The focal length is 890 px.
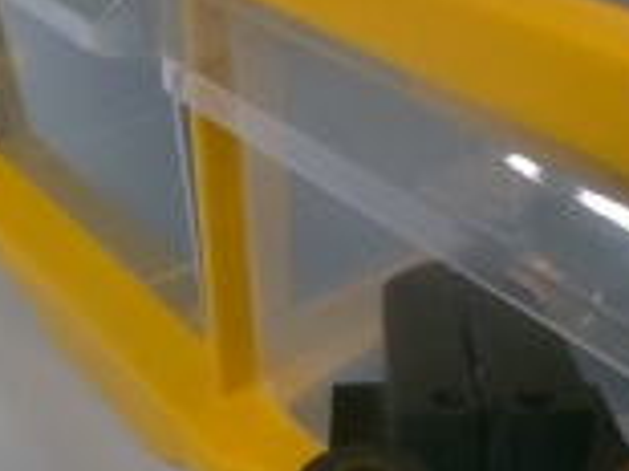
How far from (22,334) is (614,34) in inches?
6.98

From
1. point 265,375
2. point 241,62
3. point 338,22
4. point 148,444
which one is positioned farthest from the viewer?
point 148,444

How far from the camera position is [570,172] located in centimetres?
7.0

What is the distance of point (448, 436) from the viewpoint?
7.7 cm

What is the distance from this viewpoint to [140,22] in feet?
0.416

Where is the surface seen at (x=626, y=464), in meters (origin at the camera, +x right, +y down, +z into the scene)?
(0.026, 0.019, 0.070)

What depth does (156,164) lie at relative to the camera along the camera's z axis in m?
0.174

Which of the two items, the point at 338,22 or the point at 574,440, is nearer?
the point at 574,440

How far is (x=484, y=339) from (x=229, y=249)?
70 millimetres

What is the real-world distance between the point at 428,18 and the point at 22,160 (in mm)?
163

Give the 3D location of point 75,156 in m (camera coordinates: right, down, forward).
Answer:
(-0.053, -0.017, 0.203)

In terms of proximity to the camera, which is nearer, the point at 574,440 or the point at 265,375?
the point at 574,440

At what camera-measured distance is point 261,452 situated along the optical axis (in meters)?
0.158

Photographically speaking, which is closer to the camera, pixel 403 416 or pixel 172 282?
pixel 403 416

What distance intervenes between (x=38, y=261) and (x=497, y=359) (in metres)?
0.144

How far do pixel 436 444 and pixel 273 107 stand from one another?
57 millimetres

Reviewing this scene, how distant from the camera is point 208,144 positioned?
13.6cm

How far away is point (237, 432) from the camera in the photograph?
16.2 centimetres

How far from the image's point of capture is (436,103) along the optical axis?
0.302ft

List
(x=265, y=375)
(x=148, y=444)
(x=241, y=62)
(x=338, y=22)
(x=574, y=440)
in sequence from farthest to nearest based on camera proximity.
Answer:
(x=148, y=444), (x=265, y=375), (x=241, y=62), (x=338, y=22), (x=574, y=440)

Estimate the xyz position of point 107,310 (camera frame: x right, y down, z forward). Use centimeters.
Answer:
(-4.3, 1.6, 18.9)

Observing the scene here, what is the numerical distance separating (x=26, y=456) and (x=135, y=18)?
0.104 meters

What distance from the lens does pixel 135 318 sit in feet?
0.613
